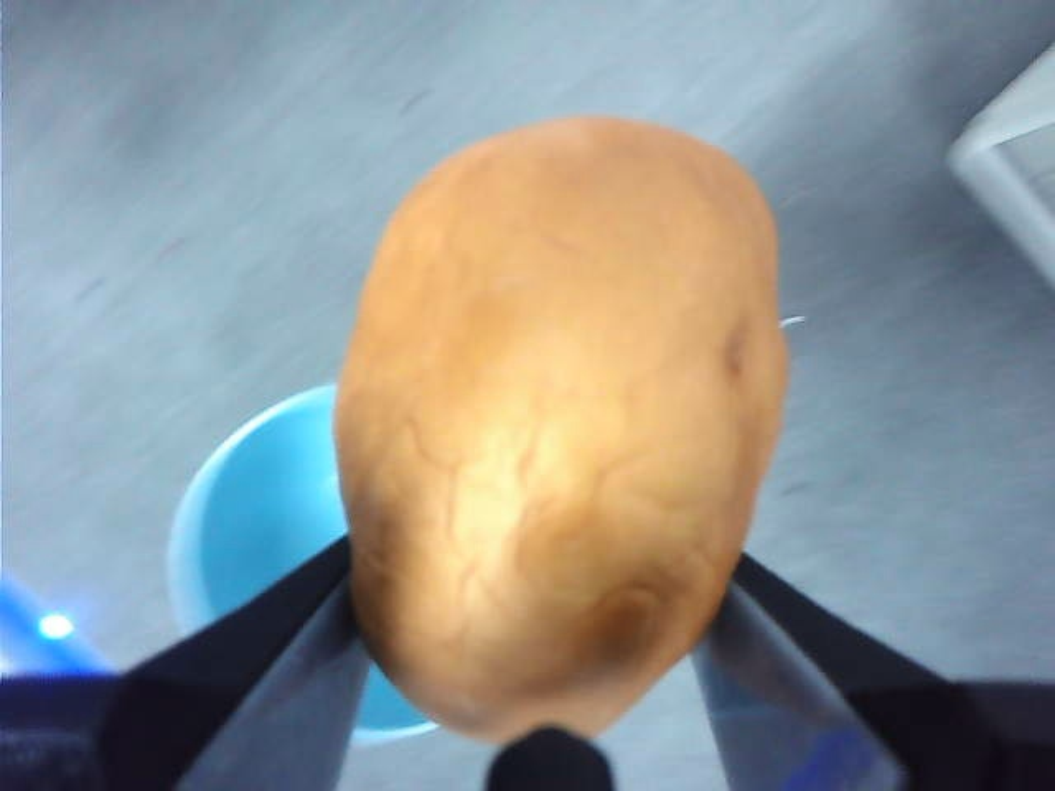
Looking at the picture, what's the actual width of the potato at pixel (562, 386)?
My estimate is 0.057m.
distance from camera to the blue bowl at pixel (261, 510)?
The blue bowl at pixel (261, 510) sits about 0.257m away.
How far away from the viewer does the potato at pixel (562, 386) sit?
About 0.082m from the camera.
